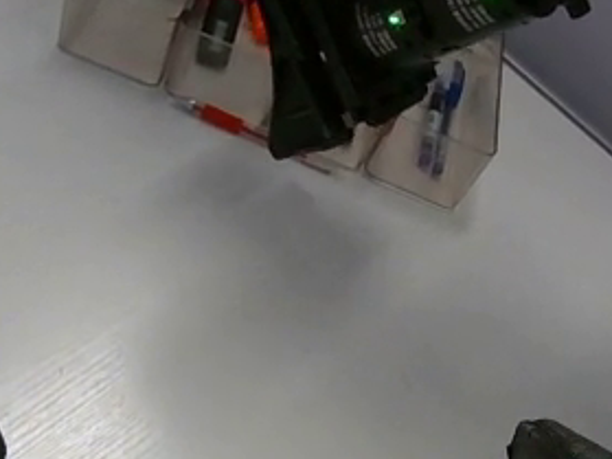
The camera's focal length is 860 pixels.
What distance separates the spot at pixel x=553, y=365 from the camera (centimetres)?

Looks like 59.3 cm.

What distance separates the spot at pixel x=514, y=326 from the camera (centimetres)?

Looks like 60.4 cm.

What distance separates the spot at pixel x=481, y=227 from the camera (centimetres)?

Looks like 66.0 cm.

